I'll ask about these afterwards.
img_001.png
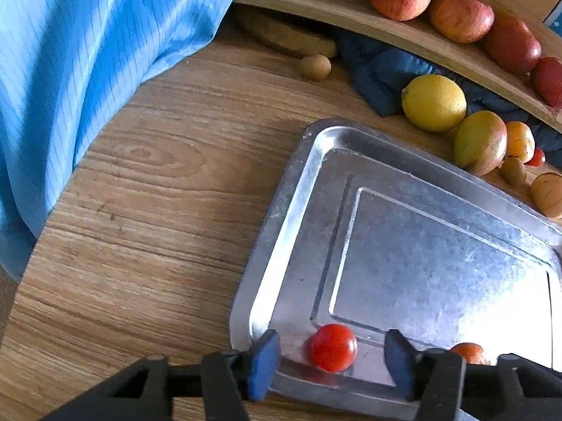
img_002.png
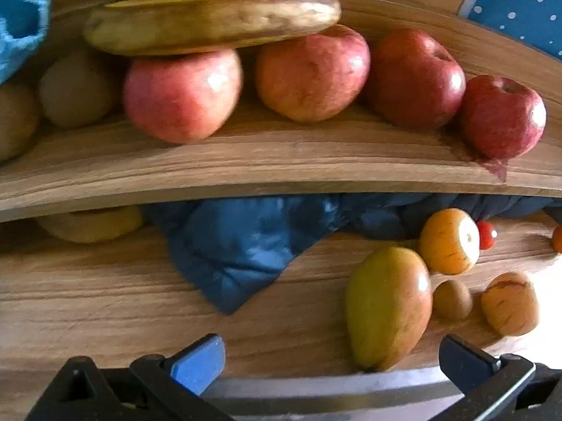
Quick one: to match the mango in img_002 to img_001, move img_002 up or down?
up
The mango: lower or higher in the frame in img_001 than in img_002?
higher
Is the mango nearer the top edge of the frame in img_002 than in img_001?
no
